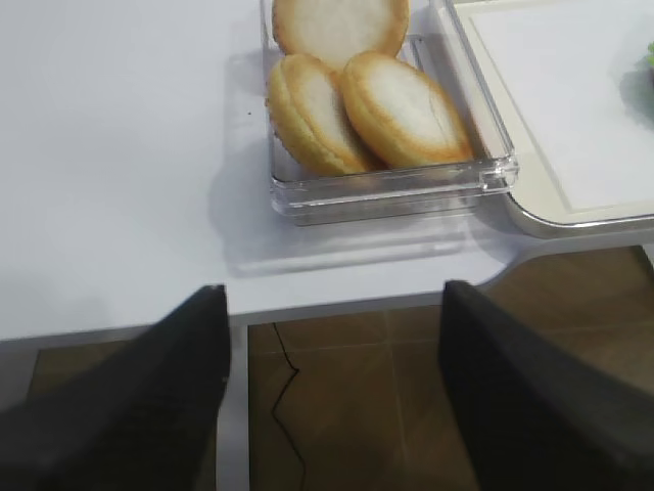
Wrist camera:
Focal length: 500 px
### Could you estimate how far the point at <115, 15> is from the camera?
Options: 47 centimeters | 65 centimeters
47 centimeters

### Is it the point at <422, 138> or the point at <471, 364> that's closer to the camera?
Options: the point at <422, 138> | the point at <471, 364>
the point at <471, 364>

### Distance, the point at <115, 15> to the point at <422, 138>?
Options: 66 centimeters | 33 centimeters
33 centimeters

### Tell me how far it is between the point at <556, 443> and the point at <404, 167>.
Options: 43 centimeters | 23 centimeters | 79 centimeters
23 centimeters

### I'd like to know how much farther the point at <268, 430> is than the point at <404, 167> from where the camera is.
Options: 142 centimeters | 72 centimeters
72 centimeters

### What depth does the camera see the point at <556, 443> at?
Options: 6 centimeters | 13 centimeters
6 centimeters

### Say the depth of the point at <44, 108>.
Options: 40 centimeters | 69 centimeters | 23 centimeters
40 centimeters

